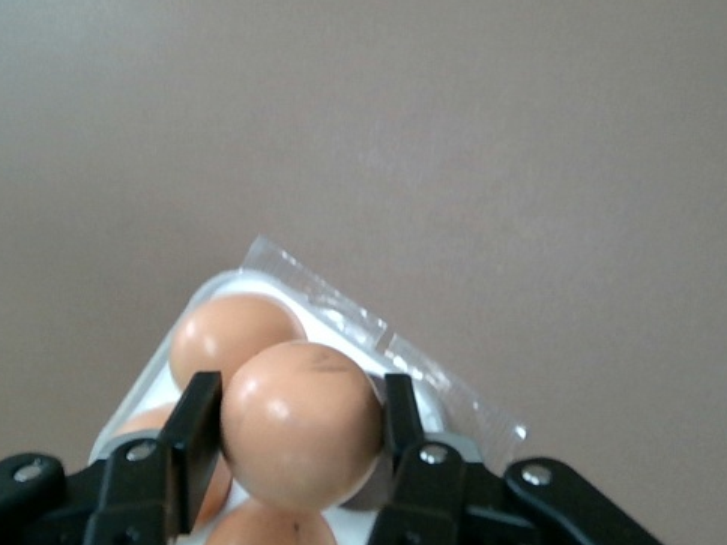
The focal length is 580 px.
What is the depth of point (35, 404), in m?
0.255
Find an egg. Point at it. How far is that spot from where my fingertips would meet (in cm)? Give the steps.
Where the fingertips would meet: at (304, 406), depth ≈ 16.4 cm
Egg: at (301, 409), depth ≈ 13.2 cm
Forward = object depth - fingertip depth = 13.2 - 16.4 = -3.2 cm
Right of the fingertips ≈ 0.1 cm
Down from the fingertips ≈ -1.1 cm
Total distance = sqrt(forward^2 + right^2 + down^2) = sqrt((-3.2)^2 + 0.1^2 + (-1.1)^2) = 3.4 cm
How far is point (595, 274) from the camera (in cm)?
20.8
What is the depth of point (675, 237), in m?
0.204
